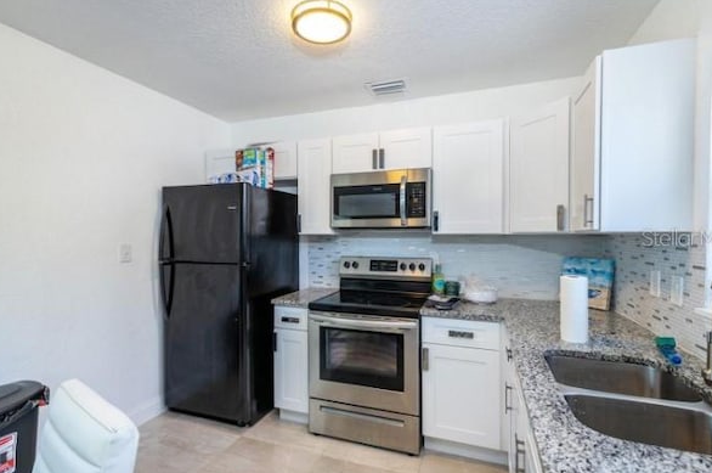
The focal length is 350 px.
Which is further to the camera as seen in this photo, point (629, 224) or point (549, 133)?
point (549, 133)

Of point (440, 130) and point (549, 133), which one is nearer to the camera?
point (549, 133)

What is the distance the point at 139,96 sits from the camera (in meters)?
2.51

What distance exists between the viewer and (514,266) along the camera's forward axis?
2.56m

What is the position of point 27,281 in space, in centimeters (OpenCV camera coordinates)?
(-177, 24, 188)

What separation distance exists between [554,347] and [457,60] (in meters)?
1.70

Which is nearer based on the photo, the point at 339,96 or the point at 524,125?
the point at 524,125

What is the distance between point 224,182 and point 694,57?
250 centimetres

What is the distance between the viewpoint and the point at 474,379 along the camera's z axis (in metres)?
2.03

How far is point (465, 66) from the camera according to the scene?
226 cm

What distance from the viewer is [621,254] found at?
2096mm

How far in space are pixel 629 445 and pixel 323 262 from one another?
242cm

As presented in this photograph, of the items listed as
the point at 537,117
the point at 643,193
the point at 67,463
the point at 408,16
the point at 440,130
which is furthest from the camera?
the point at 440,130

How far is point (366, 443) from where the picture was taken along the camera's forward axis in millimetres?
2217

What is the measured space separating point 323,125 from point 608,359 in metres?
2.55

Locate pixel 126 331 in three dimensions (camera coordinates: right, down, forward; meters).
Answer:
(-1.59, 0.66, 2.43)

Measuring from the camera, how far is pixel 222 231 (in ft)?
7.76

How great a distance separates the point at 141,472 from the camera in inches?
78.5

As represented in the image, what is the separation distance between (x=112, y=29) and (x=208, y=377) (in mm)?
2176

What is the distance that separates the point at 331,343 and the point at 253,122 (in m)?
2.19

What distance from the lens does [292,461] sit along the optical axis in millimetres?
2089

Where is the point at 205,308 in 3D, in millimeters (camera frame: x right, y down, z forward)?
(-1047, 500, 2448)

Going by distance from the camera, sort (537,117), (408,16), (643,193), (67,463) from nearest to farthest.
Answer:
(67,463)
(643,193)
(408,16)
(537,117)
